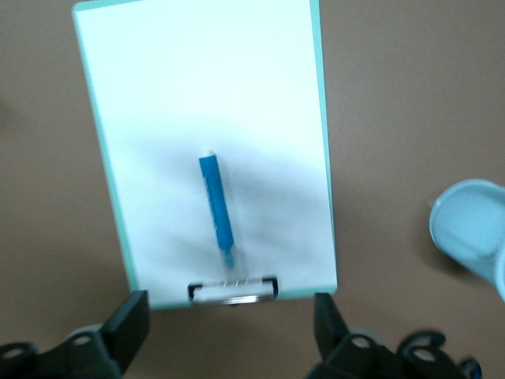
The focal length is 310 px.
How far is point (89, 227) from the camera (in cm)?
32.1
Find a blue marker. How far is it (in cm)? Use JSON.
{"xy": [209, 167], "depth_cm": 28.8}
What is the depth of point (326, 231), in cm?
31.1
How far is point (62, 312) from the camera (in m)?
0.342
